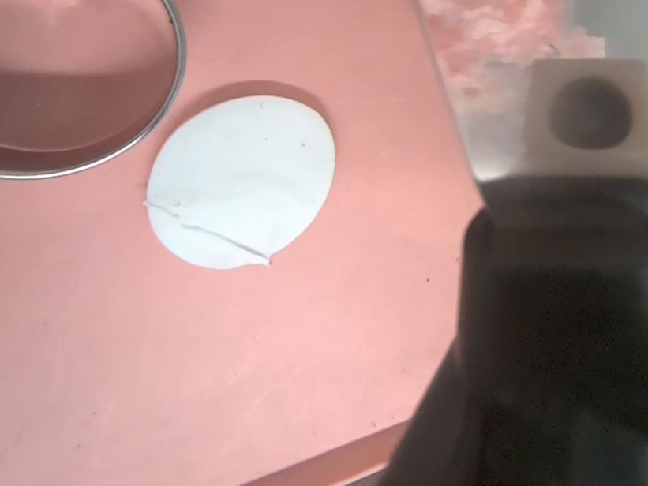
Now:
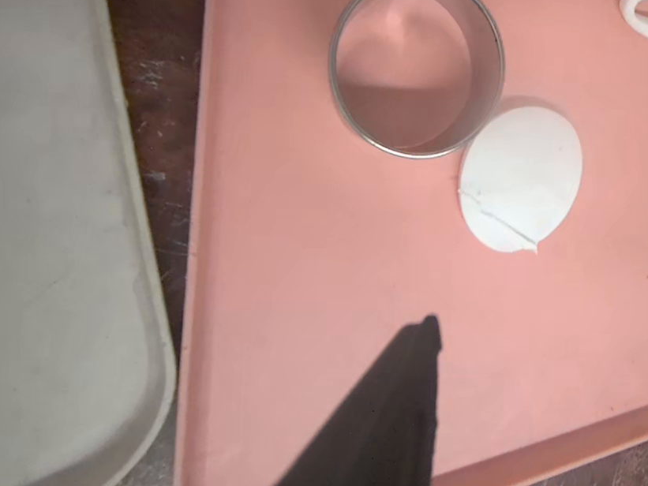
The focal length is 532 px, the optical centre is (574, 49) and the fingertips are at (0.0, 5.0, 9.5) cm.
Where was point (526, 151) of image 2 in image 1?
[250, 150]
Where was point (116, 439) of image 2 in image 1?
out of view
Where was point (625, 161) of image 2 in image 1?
[401, 154]
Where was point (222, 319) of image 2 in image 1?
out of view
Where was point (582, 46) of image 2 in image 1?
[346, 19]
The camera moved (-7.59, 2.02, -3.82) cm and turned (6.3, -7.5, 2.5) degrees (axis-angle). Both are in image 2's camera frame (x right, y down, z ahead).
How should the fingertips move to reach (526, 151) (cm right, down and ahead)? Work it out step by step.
Same point in image 1: (250, 150)
Lens distortion: small
Without the rotation = (250, 150) rotated by (-6.3, 7.5, -2.5) degrees = (337, 215)
Parallax in x = 337 − 526 = -189 px
Pixels from centre = 337 − 574 = -237 px
Depth = (focal length × move right − pixels from centre × move ahead) ÷ parallax = (532 × (-7.59) − (-237) × (-3.82)) ÷ (-189) = (-4037.88 − 905.34) ÷ (-189) = -4943.22 ÷ (-189) = 26.2 cm
Right of the camera ≈ -2.4 cm
Down from the camera ≈ 4.7 cm
From the fingertips = (right, down, depth) − fingertips = (-2.4, 4.7, 26.2) − (0.0, 5.0, 9.5) = (-2.4, -0.3, 16.7) cm
Would closing now pinch that exact spot? no
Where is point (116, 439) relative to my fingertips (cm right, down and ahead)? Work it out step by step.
Same point in image 1: out of view, so can't triangulate
Depth by eye ≈ 18.3 cm
Right of the camera ≈ -15.9 cm
Down from the camera ≈ 12.6 cm
From the fingertips = (right, down, depth) − fingertips = (-15.9, 12.6, 18.3) − (0.0, 5.0, 9.5) = (-15.9, 7.6, 8.8) cm
Would closing now pinch that exact spot? no
